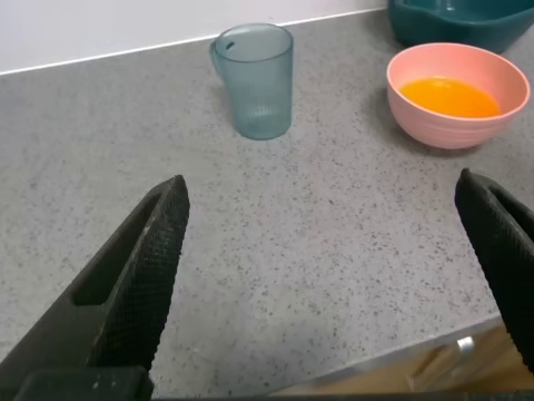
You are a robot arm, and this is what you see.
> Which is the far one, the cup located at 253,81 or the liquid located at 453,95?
The liquid is further away.
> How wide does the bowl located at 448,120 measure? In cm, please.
The bowl located at 448,120: about 14.2 cm.
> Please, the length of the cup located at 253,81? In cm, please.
Maybe 13.0 cm.
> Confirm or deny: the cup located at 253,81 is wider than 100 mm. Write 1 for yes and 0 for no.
0
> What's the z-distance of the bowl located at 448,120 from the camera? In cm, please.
The bowl located at 448,120 sits about 34.5 cm away.
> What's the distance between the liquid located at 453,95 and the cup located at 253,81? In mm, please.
It comes to 248 mm.
